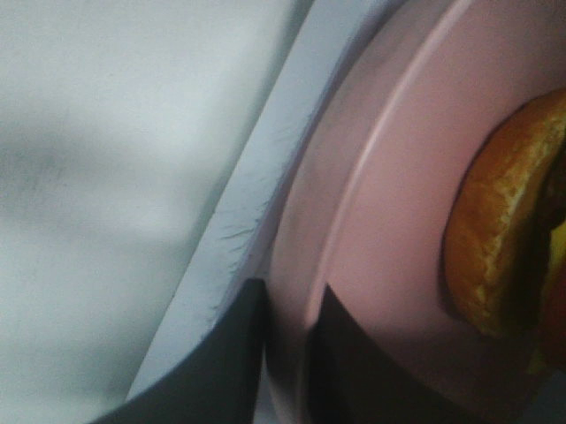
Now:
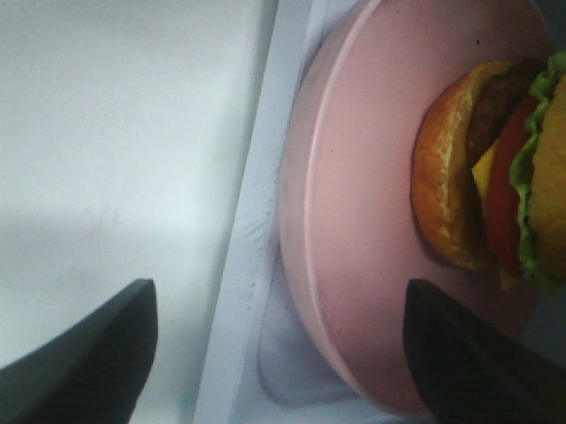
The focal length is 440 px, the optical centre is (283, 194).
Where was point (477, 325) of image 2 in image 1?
on the gripper
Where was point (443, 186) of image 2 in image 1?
[497, 238]
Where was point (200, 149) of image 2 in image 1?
[193, 111]
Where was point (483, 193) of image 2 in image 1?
[555, 263]
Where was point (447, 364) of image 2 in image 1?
on the gripper
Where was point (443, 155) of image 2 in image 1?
[510, 197]
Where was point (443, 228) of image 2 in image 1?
[480, 289]
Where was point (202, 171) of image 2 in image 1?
[191, 140]
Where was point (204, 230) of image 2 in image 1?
[177, 213]
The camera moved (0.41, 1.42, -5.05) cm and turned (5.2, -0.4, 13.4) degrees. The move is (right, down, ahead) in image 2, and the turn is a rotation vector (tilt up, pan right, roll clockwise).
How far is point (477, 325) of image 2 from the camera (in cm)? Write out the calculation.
Match in image 1: it moves with the camera, so can't triangulate
Depth by eye ≈ 9.3 cm
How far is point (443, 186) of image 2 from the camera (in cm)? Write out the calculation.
Match in image 1: (497, 238)
Lens distortion: small
Without the rotation = (497, 238) rotated by (-5.2, 0.4, -13.4) degrees = (512, 227)
Shift in x = 512 - 443 = 69 px
Pixels from centre = 512 - 283 = 229 px
Depth = (focal length × move right - pixels from centre × move ahead) / shift = (440 × 0.41 - 229 × (-5.05)) / 69 = (180.4 - (-1156.45)) / 69 = 1336.85 / 69 = 19.4 cm
